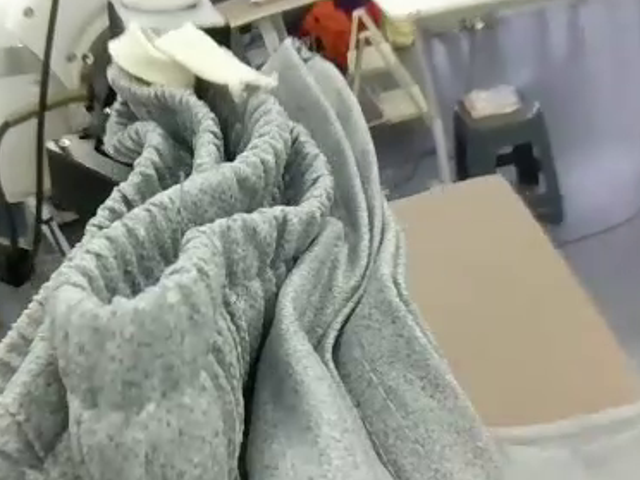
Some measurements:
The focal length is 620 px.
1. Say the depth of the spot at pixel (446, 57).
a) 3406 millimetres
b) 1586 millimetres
a)
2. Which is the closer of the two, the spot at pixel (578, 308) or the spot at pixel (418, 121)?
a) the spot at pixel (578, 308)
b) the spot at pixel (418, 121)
a)
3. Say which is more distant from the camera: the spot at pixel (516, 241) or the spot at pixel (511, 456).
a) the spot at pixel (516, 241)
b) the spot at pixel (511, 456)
a)
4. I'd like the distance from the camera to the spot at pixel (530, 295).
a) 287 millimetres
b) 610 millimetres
b)
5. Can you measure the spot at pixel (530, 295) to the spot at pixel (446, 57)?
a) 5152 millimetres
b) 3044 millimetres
b)
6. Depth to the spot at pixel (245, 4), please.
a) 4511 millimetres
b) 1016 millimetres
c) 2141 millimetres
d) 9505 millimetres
c)
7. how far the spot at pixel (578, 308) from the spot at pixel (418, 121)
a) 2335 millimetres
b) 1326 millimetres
a)
